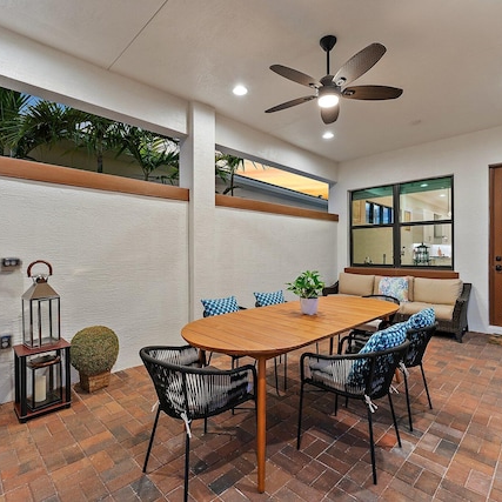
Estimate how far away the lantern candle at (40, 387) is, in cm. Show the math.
Opposite edges: (41, 368), (40, 402)
Physical size ≈ 27.6 cm
Size in pixels = √((41 - 40)² + (402 - 368)²) = 34 px
Focal length ≈ 310 px
Distance from the camera = focal length · physical size / size in pixels = 310 · 27.6 / 34 = 251.6 cm
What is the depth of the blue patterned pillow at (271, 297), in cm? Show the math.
Opposite edges: (254, 299), (284, 296)
Physical size ≈ 35.1 cm
Size in pixels = √((284 - 254)² + (299 - 296)²) = 30 px
Distance from the camera = focal length · physical size / size in pixels = 310 · 35.1 / 30 = 362.7 cm
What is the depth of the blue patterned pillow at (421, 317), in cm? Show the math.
Opposite edges: (406, 322), (435, 315)
Physical size ≈ 22.2 cm
Size in pixels = √((435 - 406)² + (322 - 315)²) = 30 px
Distance from the camera = focal length · physical size / size in pixels = 310 · 22.2 / 30 = 229.4 cm
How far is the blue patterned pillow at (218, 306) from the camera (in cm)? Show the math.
Opposite edges: (202, 311), (240, 306)
Physical size ≈ 38.5 cm
Size in pixels = √((240 - 202)² + (311 - 306)²) = 38 px
Distance from the camera = focal length · physical size / size in pixels = 310 · 38.5 / 38 = 314.1 cm
